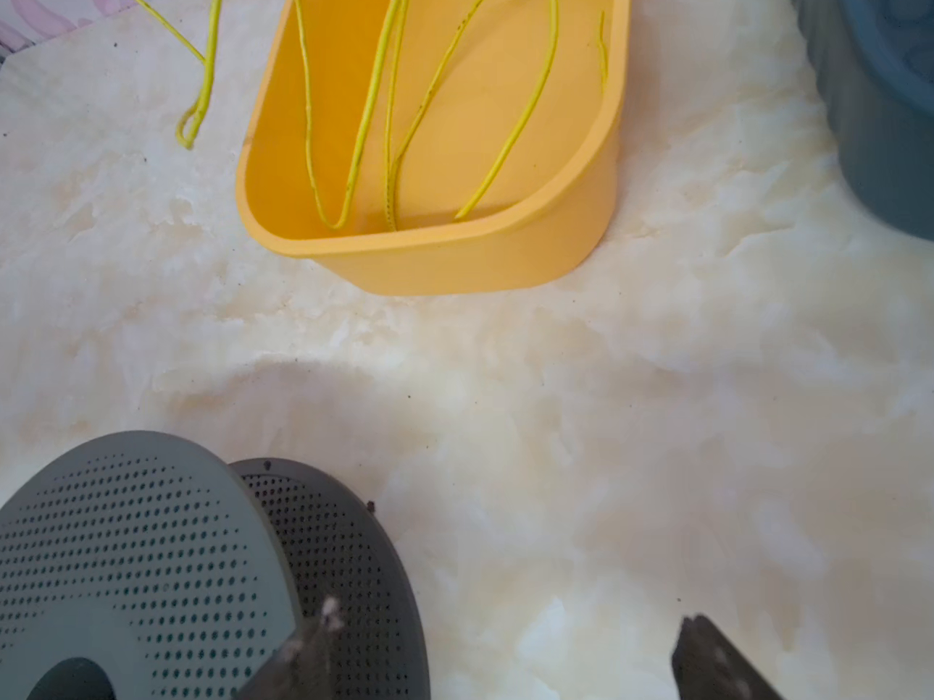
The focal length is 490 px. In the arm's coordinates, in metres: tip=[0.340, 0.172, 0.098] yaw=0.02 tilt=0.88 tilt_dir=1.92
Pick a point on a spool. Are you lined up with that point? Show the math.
Spool: at (111, 535)
Going straight down, the gripper lands at: (588, 607)
Gap right in the picture ≈ -0.155 m
Gap up in the picture ≈ 0.023 m
Picture right, in the arm's axes = (cos(yaw), sin(yaw)) = (cos(0.02), sin(0.02)) = (1.000, 0.020)
Picture up, in the arm's axes = (-sin(yaw), cos(yaw)) = (-0.020, 1.000)
Move = gap right * picture right + gap up * picture up = -0.155 * (1.000, 0.020) + 0.023 * (-0.020, 1.000) = (-0.155, 0.020) m
New position = tip + move = (0.340, 0.172) + (-0.155, 0.020) = (0.185, 0.192) m
Length of the move = sqrt((-0.155)^2 + 0.020^2) = 0.156 m
Lined up (within 0.02 m)? 0.156 >= 0.02, so no
